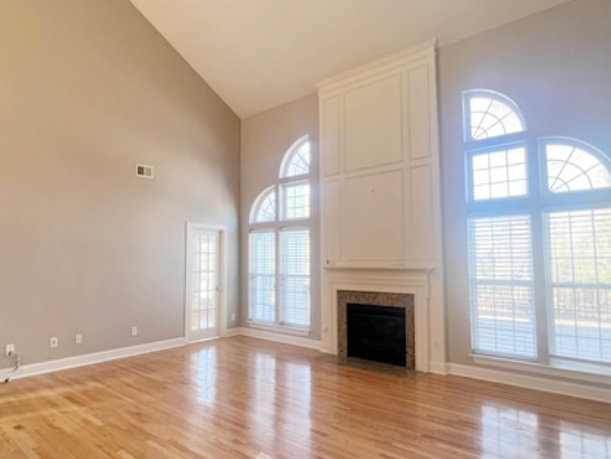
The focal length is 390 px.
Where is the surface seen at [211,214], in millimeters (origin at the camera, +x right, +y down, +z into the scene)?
(-1759, -263, 7123)

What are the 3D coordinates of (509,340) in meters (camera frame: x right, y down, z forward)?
(2.37, 1.32, 4.76)

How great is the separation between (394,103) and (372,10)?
1.21 m

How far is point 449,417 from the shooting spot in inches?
145

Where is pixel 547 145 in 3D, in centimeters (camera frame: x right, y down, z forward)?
(273, -94, 472)

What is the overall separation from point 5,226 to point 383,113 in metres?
5.24

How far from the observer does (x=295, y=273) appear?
681 centimetres

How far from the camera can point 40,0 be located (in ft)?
16.7

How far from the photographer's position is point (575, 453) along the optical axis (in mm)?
3045

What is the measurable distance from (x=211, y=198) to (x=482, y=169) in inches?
175

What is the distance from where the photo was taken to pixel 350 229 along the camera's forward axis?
19.7 ft

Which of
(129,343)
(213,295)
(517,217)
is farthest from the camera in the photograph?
(213,295)

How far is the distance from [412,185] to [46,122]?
16.4ft

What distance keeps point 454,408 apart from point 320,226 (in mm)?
3356

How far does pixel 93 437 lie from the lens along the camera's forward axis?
9.99ft

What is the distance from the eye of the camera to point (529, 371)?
4.56 meters

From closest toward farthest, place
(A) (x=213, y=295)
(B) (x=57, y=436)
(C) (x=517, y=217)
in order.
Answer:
(B) (x=57, y=436)
(C) (x=517, y=217)
(A) (x=213, y=295)

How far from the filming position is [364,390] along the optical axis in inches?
172

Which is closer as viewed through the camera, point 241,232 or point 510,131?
point 510,131

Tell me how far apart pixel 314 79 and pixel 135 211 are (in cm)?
358

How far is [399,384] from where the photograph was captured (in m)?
4.61

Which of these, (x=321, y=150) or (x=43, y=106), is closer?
(x=43, y=106)

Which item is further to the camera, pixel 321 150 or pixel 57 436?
pixel 321 150
